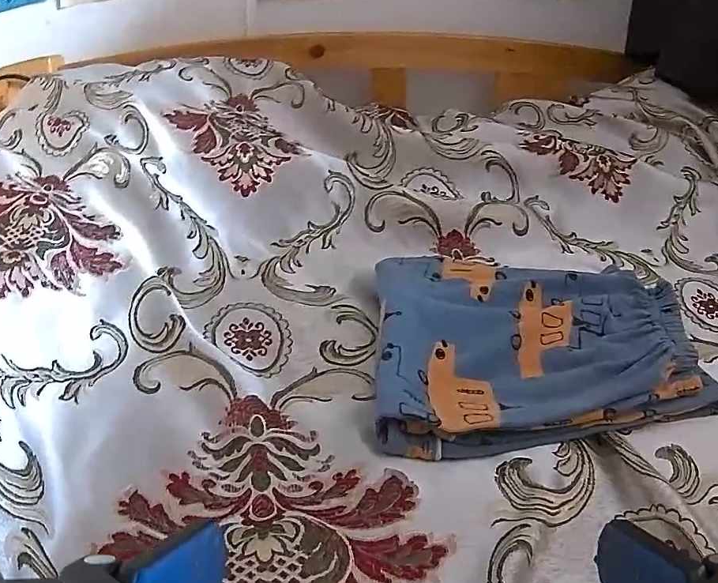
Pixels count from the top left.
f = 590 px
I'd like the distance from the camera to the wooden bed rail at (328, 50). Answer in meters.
About 0.79 m.

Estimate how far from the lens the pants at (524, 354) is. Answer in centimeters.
35 cm or so.

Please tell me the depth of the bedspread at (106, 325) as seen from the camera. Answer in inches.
About 15 in from the camera.

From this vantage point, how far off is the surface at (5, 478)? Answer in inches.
9 in, roughly.

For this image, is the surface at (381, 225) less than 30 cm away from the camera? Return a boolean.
false

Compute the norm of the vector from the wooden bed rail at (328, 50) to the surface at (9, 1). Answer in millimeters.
It comes to 525 mm.

